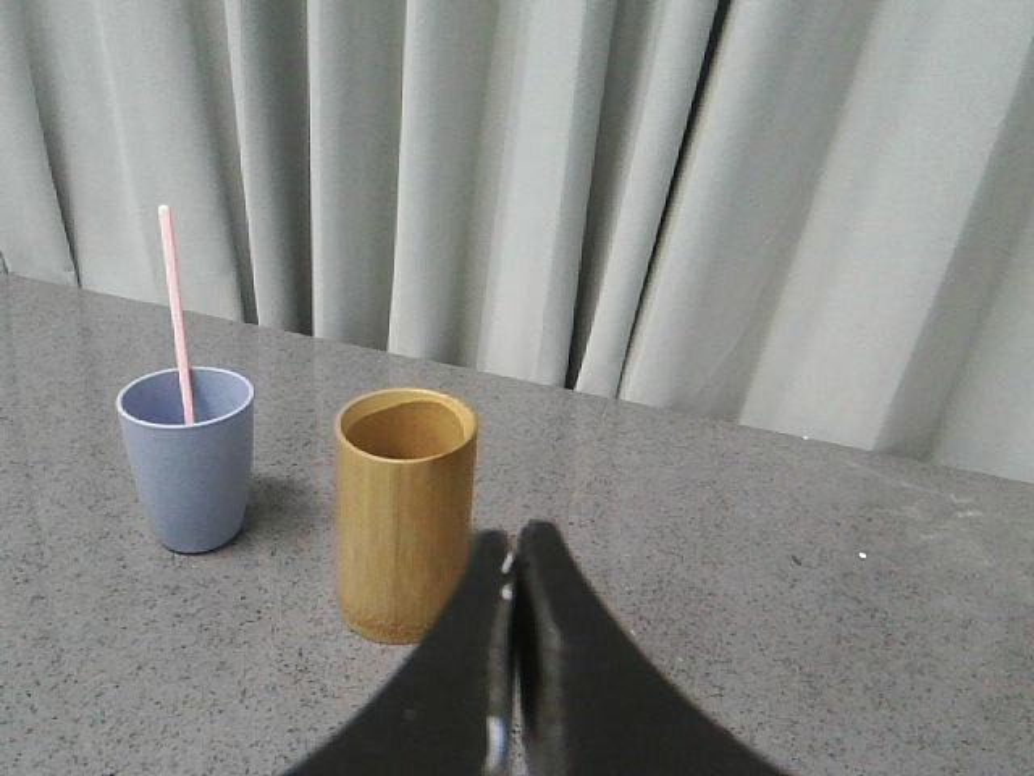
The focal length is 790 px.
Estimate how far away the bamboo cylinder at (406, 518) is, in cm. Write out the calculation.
Real size ≈ 14.9 cm
Opposite edges: (406, 388), (406, 642)
Size in pixels = 642 - 388 = 254 px
Distance = focal length · real size / size in pixels = 790 · 14.9 / 254 = 46.3 cm
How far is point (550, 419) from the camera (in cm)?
72.0
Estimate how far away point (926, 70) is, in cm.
60.5
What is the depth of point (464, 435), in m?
0.45
